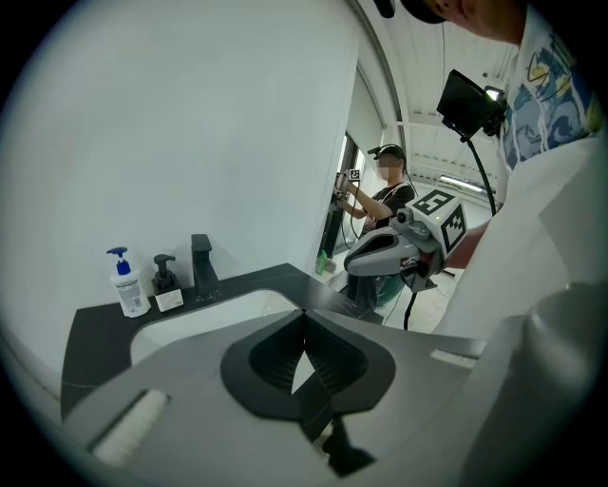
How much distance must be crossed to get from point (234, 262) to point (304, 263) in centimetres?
44.7

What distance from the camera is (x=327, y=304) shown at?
0.455m

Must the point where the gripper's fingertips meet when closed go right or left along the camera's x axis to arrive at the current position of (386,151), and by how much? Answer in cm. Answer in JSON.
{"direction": "right", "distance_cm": 54.5}

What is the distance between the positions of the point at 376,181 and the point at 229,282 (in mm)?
2358

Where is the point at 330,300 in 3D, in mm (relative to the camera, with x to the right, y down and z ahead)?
(88, 204, 483)

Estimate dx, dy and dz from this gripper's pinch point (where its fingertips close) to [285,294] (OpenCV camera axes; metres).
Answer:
(-0.074, 0.122, 0.356)

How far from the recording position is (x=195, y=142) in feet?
0.851

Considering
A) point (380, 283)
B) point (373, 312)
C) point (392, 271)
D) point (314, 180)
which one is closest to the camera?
point (392, 271)

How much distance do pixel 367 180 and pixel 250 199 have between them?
5.797 ft

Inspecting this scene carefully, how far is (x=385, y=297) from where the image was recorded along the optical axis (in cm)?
100.6

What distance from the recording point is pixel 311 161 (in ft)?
1.976

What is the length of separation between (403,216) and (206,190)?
1.473 ft

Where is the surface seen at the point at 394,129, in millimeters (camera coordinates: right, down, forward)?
(1379, -1739, 1652)

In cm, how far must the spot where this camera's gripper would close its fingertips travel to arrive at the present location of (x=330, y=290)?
45.8

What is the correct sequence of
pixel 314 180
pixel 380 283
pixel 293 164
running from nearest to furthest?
pixel 293 164 → pixel 314 180 → pixel 380 283

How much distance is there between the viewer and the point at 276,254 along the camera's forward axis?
24.85 inches

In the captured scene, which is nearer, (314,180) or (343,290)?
(314,180)

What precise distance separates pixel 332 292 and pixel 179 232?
0.539 metres

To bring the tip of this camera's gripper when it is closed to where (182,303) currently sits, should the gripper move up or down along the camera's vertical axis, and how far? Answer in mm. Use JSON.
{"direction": "down", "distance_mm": 104}

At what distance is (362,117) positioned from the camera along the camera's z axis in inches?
44.84

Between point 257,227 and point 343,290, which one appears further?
point 343,290

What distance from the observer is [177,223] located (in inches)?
11.61

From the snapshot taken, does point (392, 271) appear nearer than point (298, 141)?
Yes

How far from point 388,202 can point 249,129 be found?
0.780 m

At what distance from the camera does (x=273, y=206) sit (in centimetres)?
53.0

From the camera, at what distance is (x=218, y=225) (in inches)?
15.40

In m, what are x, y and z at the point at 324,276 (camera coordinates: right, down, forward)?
(0.176, 0.309, 1.283)
